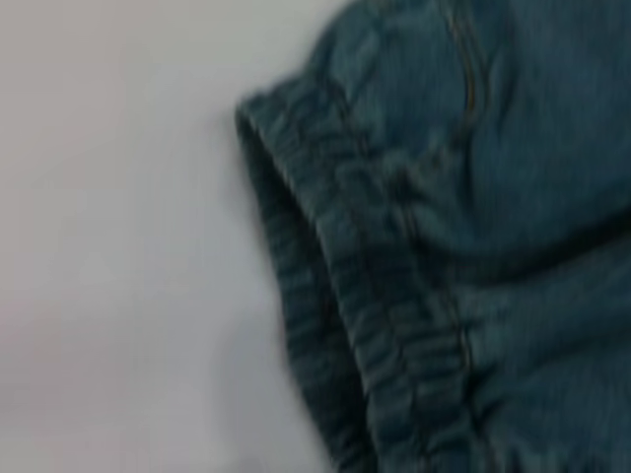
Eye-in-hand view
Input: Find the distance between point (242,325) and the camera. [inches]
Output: From the viewpoint of this photo, point (242,325) is 10.8 in away.
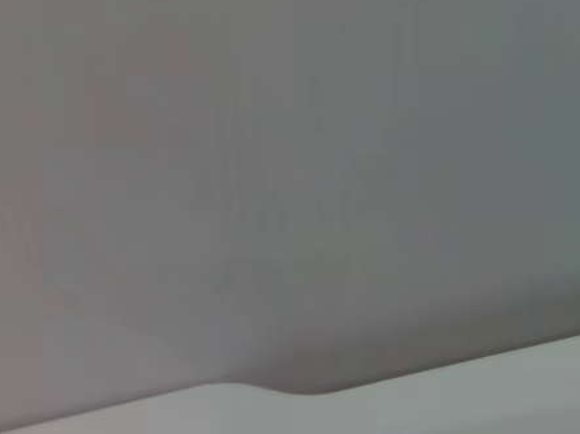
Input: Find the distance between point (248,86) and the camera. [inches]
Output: From the viewpoint of this photo, point (248,86) is 13.3 in away.
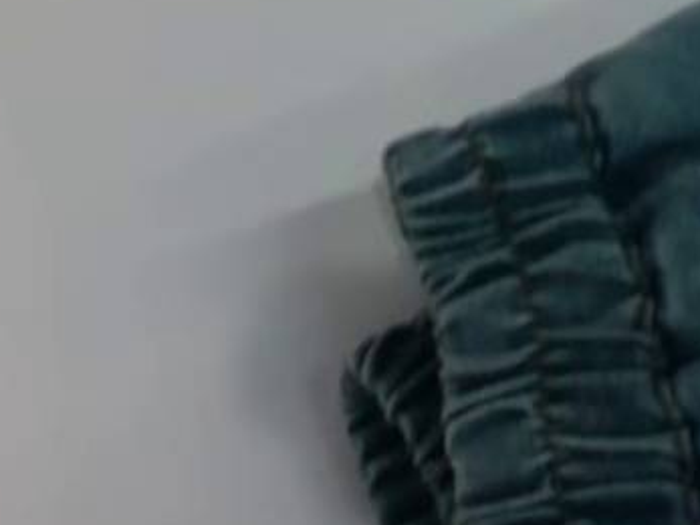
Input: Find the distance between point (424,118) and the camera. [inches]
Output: From the viewpoint of this photo, point (424,118) is 11.6 in away.
